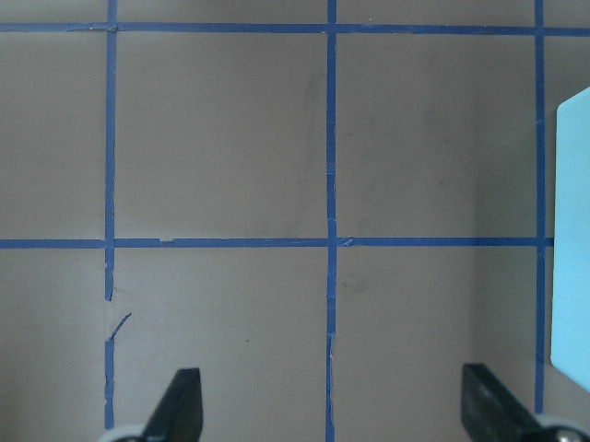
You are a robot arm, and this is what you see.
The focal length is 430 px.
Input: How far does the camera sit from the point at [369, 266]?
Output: 48.0cm
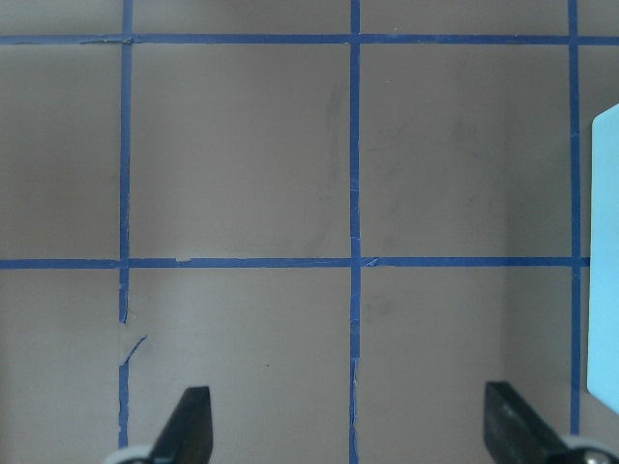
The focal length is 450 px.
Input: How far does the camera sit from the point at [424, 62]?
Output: 48.0cm
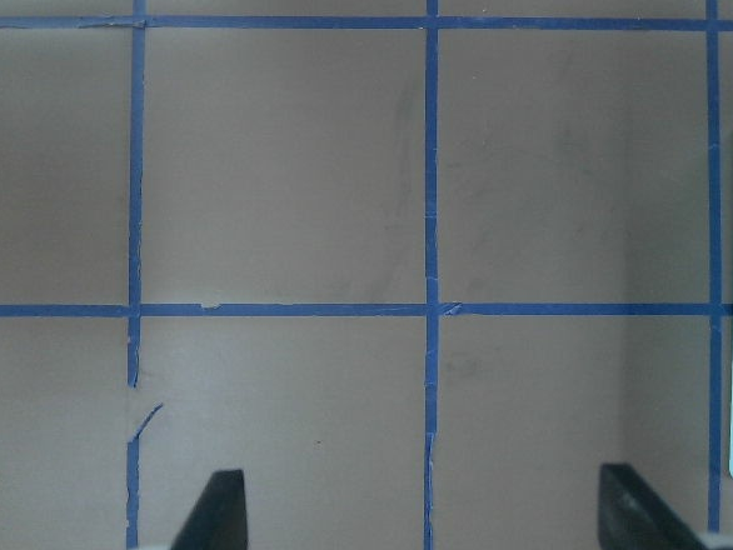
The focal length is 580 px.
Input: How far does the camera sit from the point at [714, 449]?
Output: 48.1cm
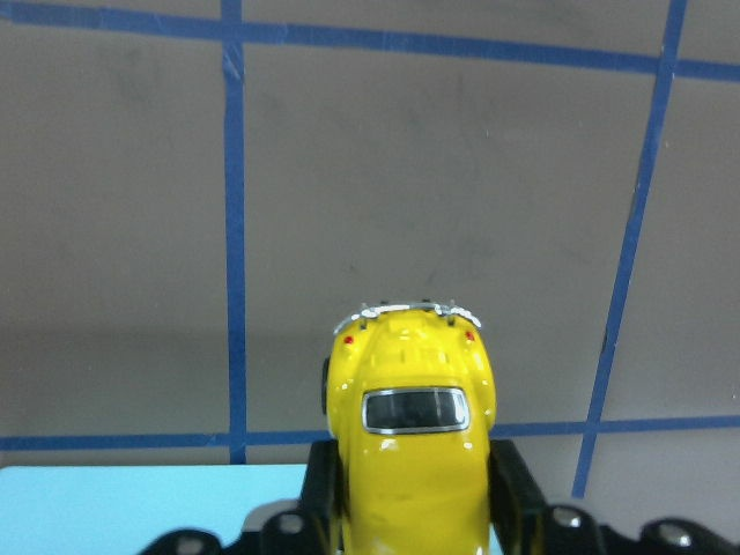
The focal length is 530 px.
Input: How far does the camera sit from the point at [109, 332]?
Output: 30.6cm
